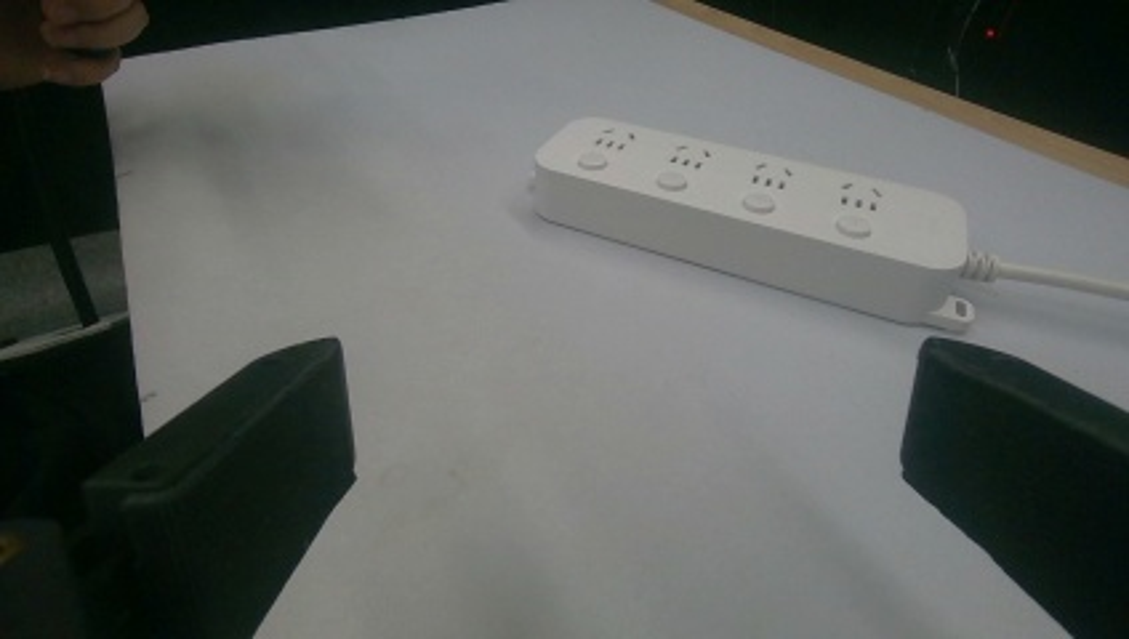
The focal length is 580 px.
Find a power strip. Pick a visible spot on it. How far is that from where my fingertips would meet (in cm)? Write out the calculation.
Where the fingertips would meet: at (609, 353), depth: about 11.2 cm
Power strip: at (848, 238), depth: about 24.6 cm
Ahead = object depth - fingertip depth = 24.6 - 11.2 = 13.4 cm
Right of the fingertips: about 11.3 cm
Down from the fingertips: about -4.1 cm
Total distance = sqrt(ahead^2 + right^2 + down^2) = sqrt(13.4^2 + 11.3^2 + (-4.1)^2) = 18.0 cm
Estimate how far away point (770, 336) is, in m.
0.25
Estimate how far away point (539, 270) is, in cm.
27.6
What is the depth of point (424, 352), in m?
0.23
